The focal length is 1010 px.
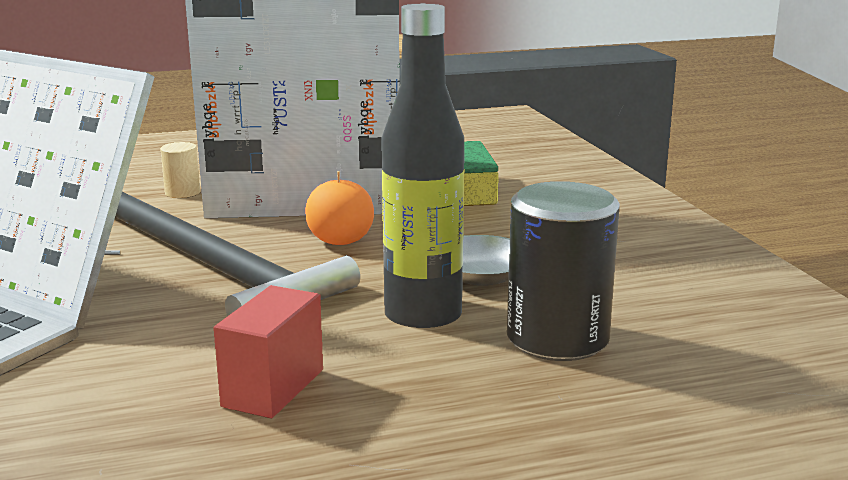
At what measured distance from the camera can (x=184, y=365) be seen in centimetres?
69.8

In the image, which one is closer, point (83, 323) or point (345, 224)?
point (83, 323)

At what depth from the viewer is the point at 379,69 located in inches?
36.63

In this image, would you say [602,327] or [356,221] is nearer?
[602,327]

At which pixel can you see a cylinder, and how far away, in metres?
(180, 170), 1.016 metres

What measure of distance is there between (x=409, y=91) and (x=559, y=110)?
141.5 centimetres

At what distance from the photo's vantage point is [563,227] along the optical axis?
2.176 ft

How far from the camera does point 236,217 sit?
973 mm

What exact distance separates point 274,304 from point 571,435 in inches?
8.08

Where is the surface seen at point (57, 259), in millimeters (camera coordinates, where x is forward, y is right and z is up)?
(749, -272, -14)

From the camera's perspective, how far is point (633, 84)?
6.914 feet

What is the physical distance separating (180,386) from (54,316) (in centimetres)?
13.6

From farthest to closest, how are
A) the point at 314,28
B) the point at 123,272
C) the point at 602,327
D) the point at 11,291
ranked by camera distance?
1. the point at 314,28
2. the point at 123,272
3. the point at 11,291
4. the point at 602,327

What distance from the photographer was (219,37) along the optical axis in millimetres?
909

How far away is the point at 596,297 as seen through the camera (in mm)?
688

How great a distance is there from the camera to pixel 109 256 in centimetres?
88.2

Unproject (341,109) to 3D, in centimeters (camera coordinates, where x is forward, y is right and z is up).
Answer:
(94.1, -7.7, 12.2)

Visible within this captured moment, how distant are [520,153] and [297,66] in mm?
345

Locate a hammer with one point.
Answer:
(236, 257)
